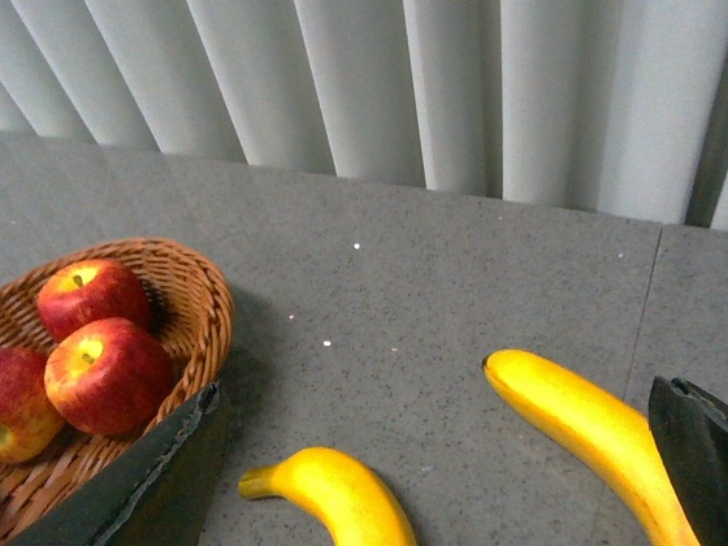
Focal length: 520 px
For the point at (690, 363) and the point at (640, 25), whose distance to the camera is larger? The point at (640, 25).
For the point at (644, 339) and the point at (423, 501), whose distance to the camera is larger? The point at (644, 339).
For the point at (635, 384) and the point at (657, 238), whose distance to the camera is larger? The point at (657, 238).
How far are the point at (423, 501) and the point at (644, 339) from each other? 183 mm.
Judging from the image, how far is the point at (640, 25) from the point at (657, 238)? 162 mm.
Estimate how far from the lens the point at (625, 286) is. 378 mm.
